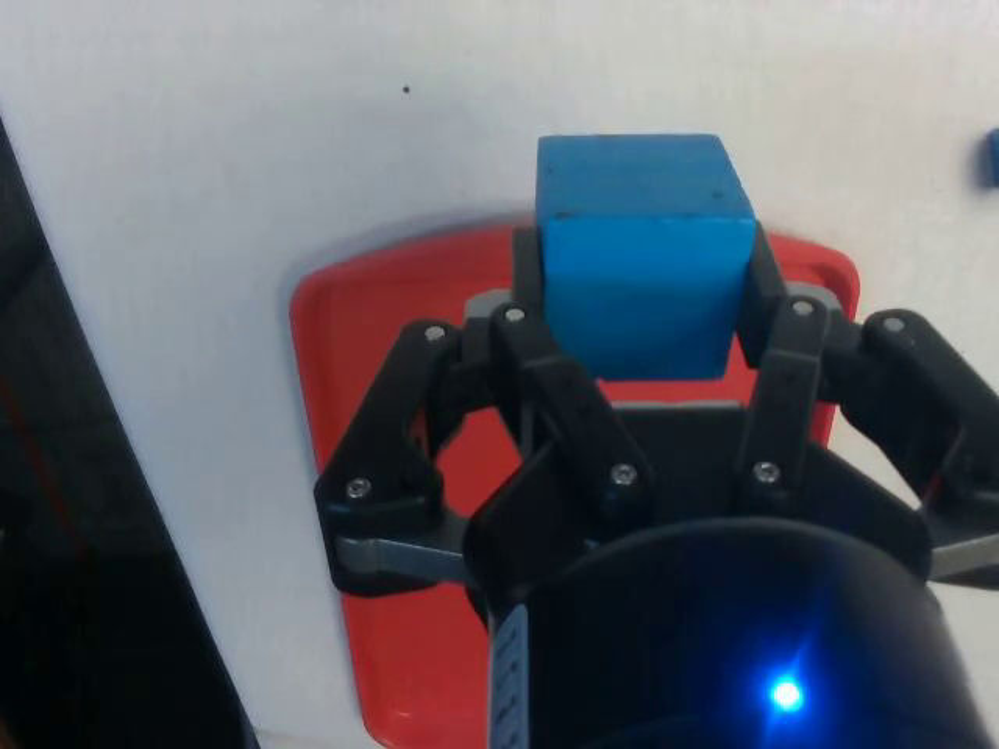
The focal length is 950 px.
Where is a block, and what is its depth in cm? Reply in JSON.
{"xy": [640, 252], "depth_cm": 19.6}
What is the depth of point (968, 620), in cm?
58.5
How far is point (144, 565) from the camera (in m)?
1.63
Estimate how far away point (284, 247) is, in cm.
43.0
